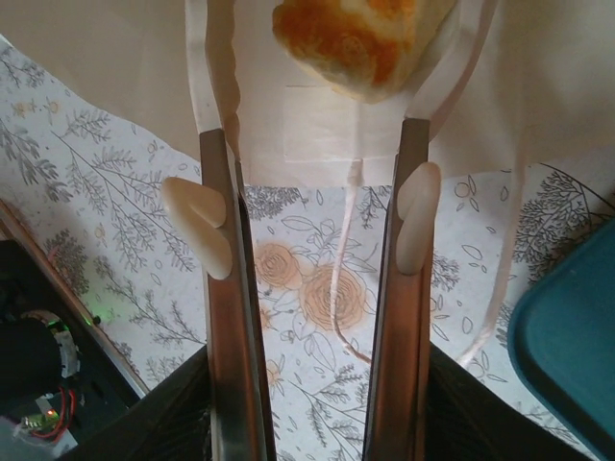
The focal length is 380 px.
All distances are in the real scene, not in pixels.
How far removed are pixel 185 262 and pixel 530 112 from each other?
0.724 feet

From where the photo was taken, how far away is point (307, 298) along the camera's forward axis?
0.226m

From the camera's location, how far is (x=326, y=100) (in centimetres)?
20.2

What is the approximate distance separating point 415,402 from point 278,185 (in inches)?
6.65

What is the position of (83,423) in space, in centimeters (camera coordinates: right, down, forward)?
(-18.2, 15.2, 29.8)

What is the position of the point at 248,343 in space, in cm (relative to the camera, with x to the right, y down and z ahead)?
(-1.3, 2.3, 7.9)

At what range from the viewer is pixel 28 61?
29.9 cm

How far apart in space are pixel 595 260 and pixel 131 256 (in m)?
0.283

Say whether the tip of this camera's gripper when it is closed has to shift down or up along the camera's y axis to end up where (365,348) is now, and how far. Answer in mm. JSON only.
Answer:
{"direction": "down", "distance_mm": 34}

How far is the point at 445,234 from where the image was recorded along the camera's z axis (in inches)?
7.62

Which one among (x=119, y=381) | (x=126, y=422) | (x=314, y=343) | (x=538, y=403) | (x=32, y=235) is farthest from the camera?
(x=32, y=235)

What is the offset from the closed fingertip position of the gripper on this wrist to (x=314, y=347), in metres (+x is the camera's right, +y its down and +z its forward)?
(0.001, 0.037, 0.131)

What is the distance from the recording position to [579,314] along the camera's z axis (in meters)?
0.170

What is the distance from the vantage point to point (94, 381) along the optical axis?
28.7cm

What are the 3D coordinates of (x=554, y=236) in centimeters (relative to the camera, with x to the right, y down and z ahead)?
(11.6, 0.1, 17.5)

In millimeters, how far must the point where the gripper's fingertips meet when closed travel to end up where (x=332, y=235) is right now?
126

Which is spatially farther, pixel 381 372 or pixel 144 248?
pixel 144 248

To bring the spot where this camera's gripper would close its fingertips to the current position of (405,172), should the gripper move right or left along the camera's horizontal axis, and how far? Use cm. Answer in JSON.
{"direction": "right", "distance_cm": 2.1}

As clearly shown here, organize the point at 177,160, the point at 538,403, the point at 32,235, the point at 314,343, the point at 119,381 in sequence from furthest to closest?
the point at 32,235
the point at 119,381
the point at 177,160
the point at 314,343
the point at 538,403

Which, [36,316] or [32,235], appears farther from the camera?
[32,235]

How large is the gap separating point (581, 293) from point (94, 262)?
31.8cm

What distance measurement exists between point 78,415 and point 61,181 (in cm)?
19.0

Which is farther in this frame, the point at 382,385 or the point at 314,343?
the point at 314,343

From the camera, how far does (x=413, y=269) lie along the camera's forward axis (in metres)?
0.079

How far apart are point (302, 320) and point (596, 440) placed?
15.3 centimetres

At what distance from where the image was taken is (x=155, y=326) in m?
0.274

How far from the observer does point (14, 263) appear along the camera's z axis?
0.314 metres
